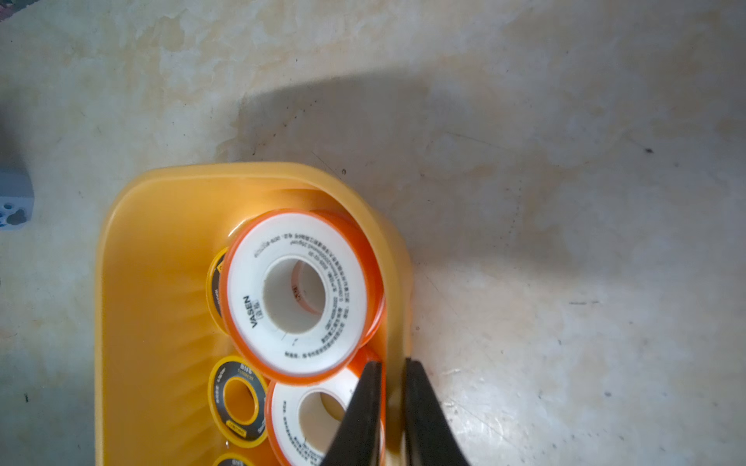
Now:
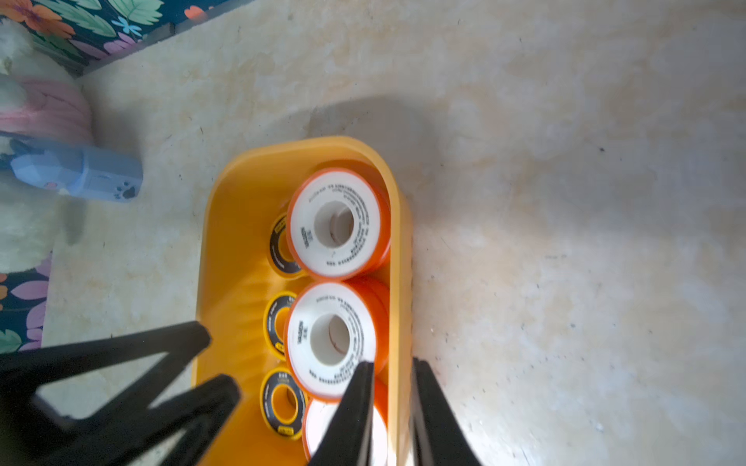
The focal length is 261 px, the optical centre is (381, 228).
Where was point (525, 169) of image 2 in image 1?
[538, 180]
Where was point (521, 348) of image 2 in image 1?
[539, 422]
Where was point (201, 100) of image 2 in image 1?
[93, 88]
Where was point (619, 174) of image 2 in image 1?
[673, 186]
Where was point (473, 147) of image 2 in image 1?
[465, 149]
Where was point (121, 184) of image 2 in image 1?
[2, 208]
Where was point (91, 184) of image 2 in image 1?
out of view
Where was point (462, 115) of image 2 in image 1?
[446, 102]
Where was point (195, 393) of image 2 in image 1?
moved
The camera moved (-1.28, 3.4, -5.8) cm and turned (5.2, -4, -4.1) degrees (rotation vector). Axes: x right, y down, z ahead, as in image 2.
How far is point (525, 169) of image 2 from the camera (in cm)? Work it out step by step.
Match in image 1: (538, 180)
Lens distortion: small
Without the rotation = (538, 180) rotated by (-5.2, 4, 4.1) degrees = (564, 215)
Shift in y = 215 - 169 = 46 px
Pixels from centre = 215 - 228 = -13 px
Depth = (focal length * move down - pixels from centre * move ahead) / shift = (261 * 3.4 - (-13) * (-5.8)) / 46 = (887.4 - 75.4) / 46 = 812 / 46 = 17.7 cm
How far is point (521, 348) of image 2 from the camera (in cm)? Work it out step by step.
Match in image 1: (539, 422)
Lens distortion: small, but non-square pixels can throw off triangulation
Depth: about 17.6 cm
